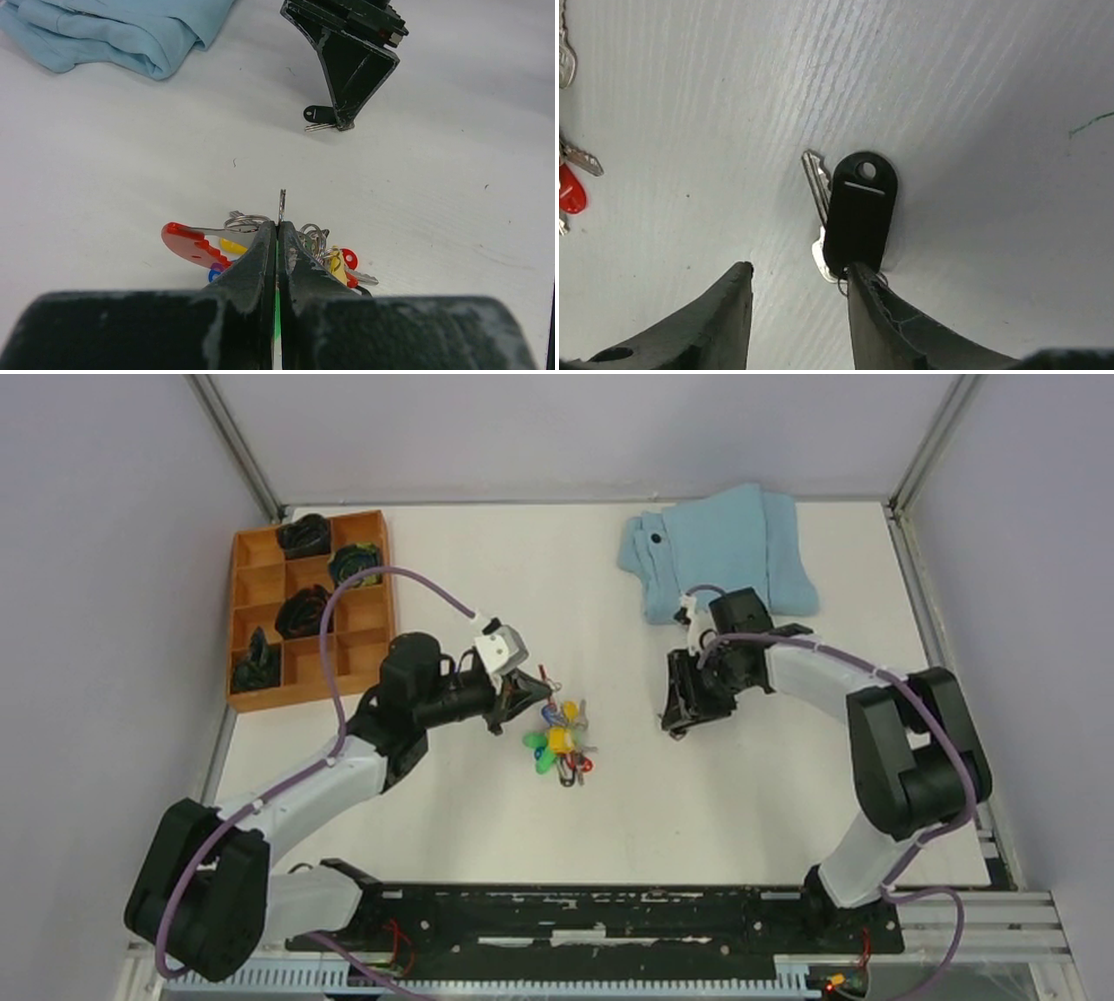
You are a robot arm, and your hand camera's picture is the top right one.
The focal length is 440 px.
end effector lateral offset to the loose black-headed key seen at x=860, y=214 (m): 0.020 right
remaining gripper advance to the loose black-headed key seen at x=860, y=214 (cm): 1.4
